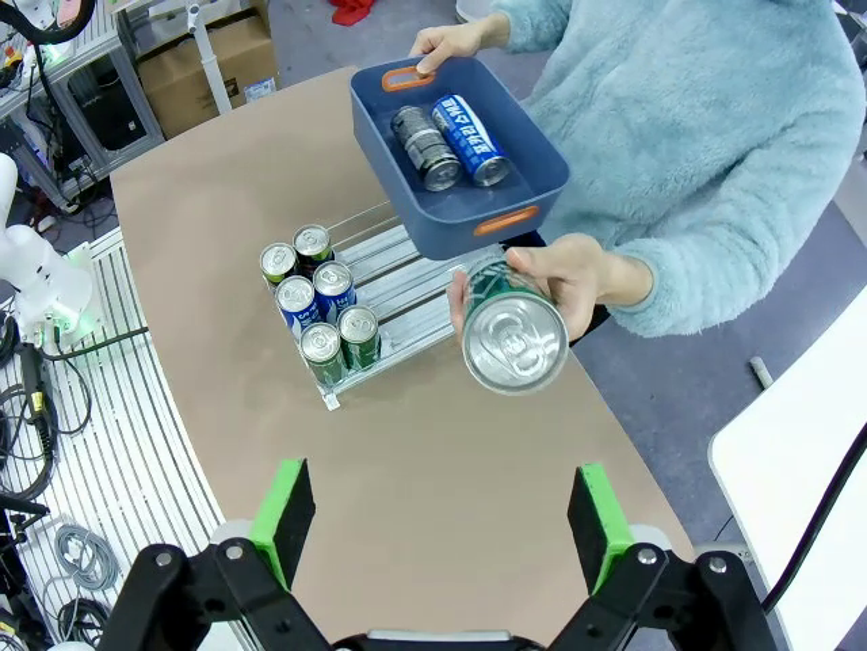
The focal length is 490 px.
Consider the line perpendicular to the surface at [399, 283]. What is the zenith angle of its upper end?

approximately 1 degree

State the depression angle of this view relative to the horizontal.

approximately 68 degrees

